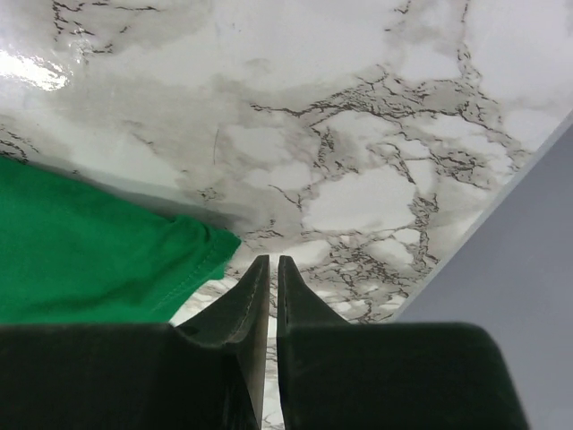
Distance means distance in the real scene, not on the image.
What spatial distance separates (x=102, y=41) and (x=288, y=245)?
0.367ft

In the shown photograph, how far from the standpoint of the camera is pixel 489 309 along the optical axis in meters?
0.220

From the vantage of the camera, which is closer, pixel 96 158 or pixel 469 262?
pixel 96 158

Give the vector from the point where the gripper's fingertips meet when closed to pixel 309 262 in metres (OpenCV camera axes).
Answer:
(0.017, 0.004, 0.038)

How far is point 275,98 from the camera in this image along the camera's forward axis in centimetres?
12.5

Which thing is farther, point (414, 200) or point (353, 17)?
point (414, 200)

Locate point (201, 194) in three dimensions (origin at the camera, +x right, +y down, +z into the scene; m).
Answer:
(-0.036, -0.009, 0.146)

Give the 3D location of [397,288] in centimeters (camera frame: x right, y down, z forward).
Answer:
(6.8, 4.4, 21.9)

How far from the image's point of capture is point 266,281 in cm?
13.9

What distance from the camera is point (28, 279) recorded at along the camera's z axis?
0.142 m

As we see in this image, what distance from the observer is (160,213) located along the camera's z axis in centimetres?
14.8

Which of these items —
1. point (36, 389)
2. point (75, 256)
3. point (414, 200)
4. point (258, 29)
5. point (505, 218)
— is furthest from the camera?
point (505, 218)

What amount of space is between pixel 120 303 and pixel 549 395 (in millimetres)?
226

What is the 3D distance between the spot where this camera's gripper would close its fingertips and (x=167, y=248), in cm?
4.5

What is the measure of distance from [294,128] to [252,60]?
29 millimetres

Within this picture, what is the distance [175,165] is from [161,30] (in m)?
0.048

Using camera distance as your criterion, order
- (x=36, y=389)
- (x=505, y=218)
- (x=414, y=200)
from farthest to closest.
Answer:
(x=505, y=218), (x=414, y=200), (x=36, y=389)

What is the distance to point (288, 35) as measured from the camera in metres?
0.113

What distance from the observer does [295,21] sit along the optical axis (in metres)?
0.111

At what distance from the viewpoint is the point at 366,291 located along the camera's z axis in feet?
0.703

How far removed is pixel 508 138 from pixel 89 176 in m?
0.178

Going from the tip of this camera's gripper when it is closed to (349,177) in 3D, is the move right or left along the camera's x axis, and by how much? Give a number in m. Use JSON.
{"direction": "right", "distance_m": 0.033}

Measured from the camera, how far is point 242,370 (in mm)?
76

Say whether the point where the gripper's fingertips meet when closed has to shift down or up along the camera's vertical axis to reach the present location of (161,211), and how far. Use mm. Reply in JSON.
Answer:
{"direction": "up", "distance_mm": 22}

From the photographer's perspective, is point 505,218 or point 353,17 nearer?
point 353,17

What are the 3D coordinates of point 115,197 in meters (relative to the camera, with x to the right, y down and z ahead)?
(-0.069, -0.008, 0.139)

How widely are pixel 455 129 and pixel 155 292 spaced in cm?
14.8
